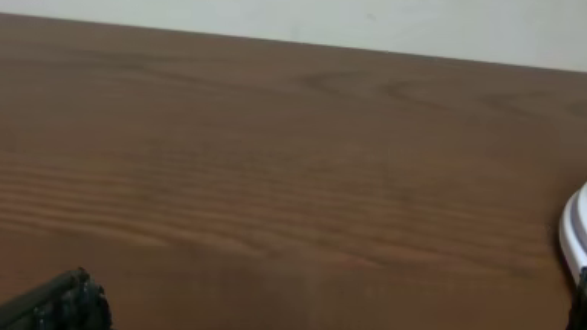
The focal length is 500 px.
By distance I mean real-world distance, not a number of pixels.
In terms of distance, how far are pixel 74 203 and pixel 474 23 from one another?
464 millimetres

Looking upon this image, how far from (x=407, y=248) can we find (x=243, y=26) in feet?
1.244

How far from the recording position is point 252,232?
0.342 m

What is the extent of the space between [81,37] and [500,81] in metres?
0.485

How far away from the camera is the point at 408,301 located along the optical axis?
0.982 feet

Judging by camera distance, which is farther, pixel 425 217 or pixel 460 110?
pixel 460 110

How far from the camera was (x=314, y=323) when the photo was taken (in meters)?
0.287

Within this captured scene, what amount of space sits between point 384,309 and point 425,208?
3.93 inches

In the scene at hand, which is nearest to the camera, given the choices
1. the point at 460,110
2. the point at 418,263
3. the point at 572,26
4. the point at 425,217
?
the point at 418,263

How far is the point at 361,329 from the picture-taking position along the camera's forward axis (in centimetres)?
28.3

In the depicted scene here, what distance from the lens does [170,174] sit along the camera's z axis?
0.390 m

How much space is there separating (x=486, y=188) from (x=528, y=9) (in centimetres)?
28.4

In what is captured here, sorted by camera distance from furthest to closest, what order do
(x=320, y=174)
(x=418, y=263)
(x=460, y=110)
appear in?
(x=460, y=110)
(x=320, y=174)
(x=418, y=263)

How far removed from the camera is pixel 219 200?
1.205ft

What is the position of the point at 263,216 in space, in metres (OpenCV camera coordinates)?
(-0.020, 0.035, 0.355)

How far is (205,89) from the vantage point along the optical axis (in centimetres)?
50.1

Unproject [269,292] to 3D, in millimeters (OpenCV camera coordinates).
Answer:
(-13, 75, 303)

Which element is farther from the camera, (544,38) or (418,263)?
(544,38)

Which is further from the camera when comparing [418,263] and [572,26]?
[572,26]

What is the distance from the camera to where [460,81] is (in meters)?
0.539

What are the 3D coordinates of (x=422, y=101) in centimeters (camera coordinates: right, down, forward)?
(13.3, -6.5, 49.9)

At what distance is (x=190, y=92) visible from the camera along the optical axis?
1.620 feet

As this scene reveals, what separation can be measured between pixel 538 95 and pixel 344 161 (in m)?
0.267
